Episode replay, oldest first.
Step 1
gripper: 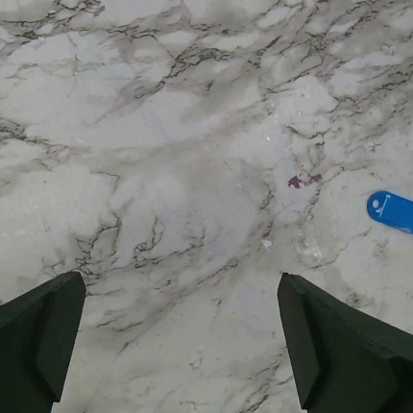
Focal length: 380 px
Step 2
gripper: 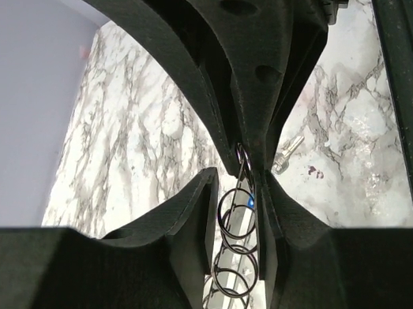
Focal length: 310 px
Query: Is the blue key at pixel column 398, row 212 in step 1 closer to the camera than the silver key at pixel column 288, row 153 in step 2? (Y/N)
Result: Y
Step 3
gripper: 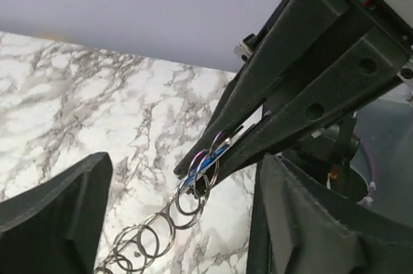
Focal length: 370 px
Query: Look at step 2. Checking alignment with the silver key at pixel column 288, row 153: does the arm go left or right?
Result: right
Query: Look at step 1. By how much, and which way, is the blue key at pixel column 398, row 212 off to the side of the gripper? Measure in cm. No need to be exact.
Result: 15 to the right
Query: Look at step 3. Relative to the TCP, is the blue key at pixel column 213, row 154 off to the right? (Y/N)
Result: Y
